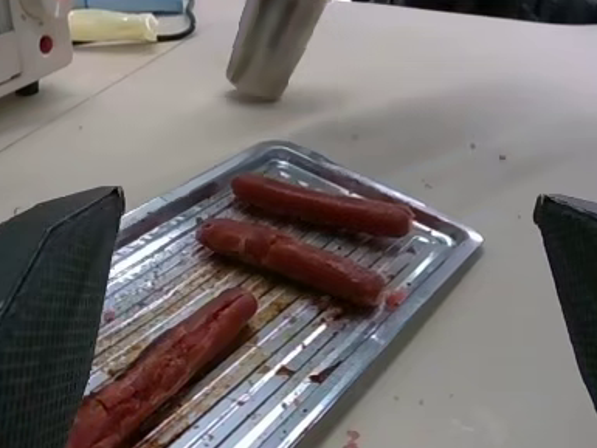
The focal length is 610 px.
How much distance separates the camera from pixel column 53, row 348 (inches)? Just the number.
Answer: 2.9
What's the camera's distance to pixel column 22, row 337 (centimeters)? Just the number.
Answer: 6.7
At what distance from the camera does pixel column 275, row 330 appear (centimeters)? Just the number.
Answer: 26.7
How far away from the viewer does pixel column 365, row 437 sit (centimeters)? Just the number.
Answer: 22.8
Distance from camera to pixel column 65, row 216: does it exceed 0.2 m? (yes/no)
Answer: no
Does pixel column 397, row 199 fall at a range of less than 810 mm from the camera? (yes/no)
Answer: yes
